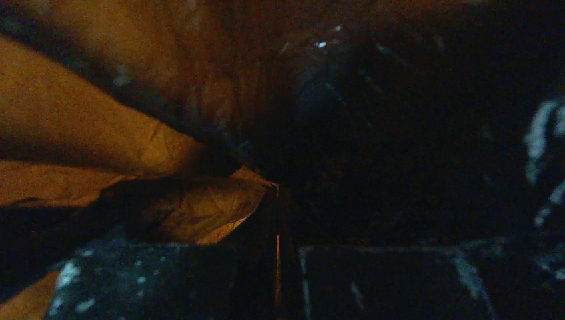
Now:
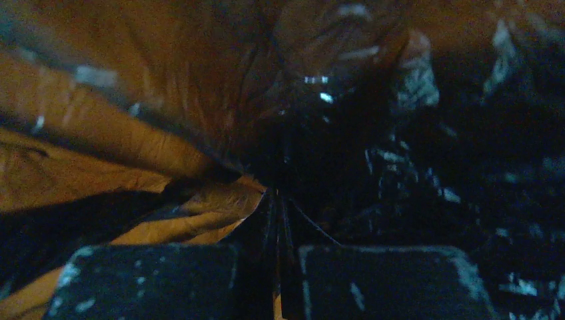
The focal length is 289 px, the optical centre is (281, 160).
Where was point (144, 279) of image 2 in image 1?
on the gripper
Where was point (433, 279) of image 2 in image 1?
on the gripper
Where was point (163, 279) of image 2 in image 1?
on the gripper
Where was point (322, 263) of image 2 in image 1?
on the gripper
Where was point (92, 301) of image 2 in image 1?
on the gripper
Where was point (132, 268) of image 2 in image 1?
on the gripper
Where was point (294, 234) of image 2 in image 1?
on the gripper
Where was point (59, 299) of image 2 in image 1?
on the gripper
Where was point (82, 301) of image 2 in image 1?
on the gripper
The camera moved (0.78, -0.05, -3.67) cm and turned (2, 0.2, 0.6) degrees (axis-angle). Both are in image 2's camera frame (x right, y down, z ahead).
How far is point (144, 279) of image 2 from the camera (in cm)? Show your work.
Same point in image 1: it moves with the camera, so can't triangulate
Depth ≈ 3.1 cm
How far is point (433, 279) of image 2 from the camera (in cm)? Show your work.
Same point in image 1: it moves with the camera, so can't triangulate
Depth ≈ 3.1 cm
